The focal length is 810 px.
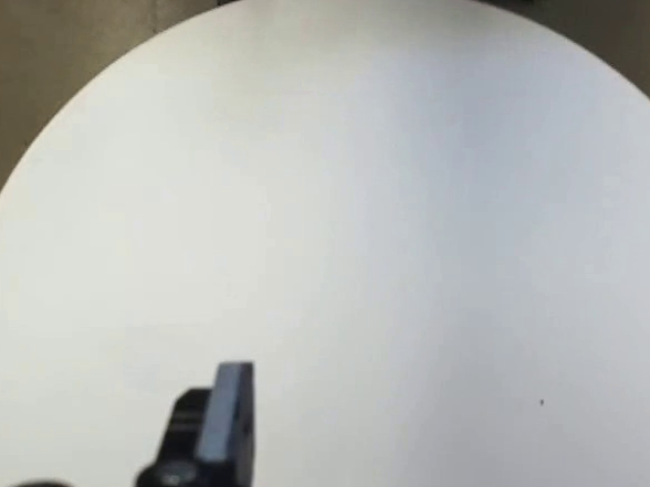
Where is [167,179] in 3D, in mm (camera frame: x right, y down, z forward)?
(-167, -67, 867)

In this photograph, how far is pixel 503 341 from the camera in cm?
84.6

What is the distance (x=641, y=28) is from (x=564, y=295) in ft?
2.829

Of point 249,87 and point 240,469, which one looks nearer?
point 240,469

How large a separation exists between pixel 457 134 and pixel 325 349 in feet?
0.863

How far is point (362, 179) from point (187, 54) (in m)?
0.221

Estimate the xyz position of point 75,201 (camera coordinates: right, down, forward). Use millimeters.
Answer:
(-269, -45, 879)

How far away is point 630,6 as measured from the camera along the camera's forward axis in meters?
1.504

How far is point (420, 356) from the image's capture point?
85.5cm

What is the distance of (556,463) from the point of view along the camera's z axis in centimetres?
84.7

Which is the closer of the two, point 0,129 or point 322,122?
point 322,122

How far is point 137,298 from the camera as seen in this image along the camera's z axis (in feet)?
2.898

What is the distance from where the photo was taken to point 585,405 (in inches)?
33.21

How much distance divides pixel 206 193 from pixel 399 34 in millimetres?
257

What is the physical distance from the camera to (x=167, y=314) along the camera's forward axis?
2.890 ft

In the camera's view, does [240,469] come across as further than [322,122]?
No

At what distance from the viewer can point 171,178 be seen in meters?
0.866

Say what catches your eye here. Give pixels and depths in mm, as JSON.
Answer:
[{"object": "round white table", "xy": [375, 233], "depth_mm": 851}]
